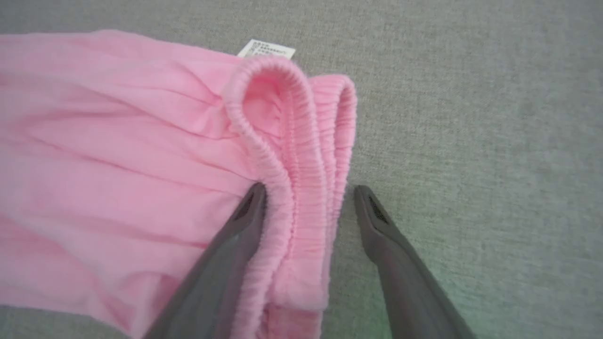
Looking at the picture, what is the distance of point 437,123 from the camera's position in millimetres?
102

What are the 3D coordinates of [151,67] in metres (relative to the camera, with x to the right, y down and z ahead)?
(-0.073, -0.049, 0.112)

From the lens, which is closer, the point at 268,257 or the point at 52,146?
the point at 268,257

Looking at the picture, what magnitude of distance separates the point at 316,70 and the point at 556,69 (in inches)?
4.47

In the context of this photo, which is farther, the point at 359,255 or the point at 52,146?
the point at 52,146

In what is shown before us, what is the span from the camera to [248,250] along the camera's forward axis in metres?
0.080

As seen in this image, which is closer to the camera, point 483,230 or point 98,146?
point 483,230

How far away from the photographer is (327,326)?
8.6cm

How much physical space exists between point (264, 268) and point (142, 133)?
8.4 centimetres

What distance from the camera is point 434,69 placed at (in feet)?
0.363

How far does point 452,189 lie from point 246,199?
0.271 ft

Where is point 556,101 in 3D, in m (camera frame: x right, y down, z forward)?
(0.113, -0.030, 0.099)

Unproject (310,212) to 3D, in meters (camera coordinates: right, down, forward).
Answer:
(0.003, 0.017, 0.091)

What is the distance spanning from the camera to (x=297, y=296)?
8.3cm

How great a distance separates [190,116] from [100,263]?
73 millimetres

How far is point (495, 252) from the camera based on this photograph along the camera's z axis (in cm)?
8.5

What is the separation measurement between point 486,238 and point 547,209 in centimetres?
2.7

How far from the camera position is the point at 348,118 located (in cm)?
10.3

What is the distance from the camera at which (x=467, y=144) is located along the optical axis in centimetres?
9.8

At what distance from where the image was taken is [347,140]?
0.331ft

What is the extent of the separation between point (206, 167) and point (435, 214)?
0.322 feet
